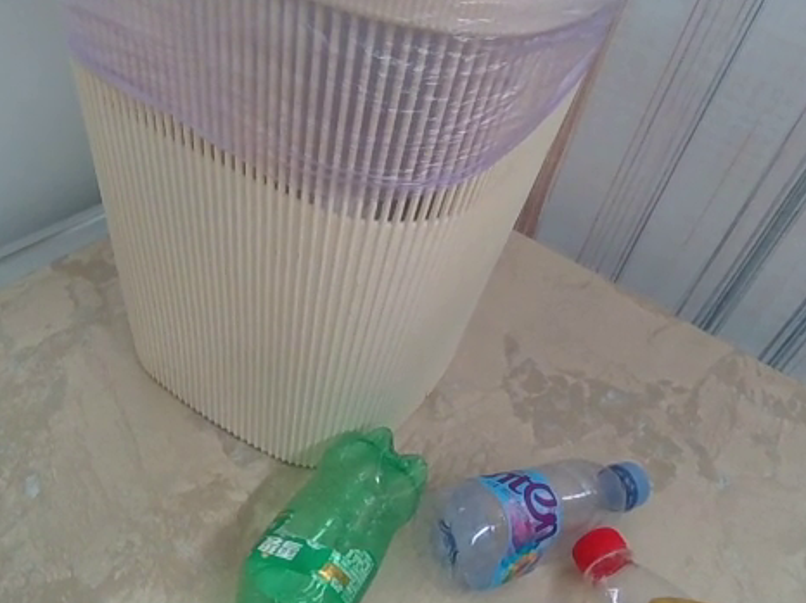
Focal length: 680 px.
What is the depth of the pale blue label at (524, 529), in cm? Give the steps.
Physical span ≈ 5.9 cm
Endpoints: (516, 470), (530, 570)
Span in pixels = √((530 − 516)² + (570 − 470)²) = 101 px
Depth = focal length × physical span ÷ span in pixels = 680 × 5.9 ÷ 101 = 39.7 cm
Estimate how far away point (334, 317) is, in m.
0.331
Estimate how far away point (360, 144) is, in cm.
25.8
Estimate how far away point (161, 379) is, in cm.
44.6
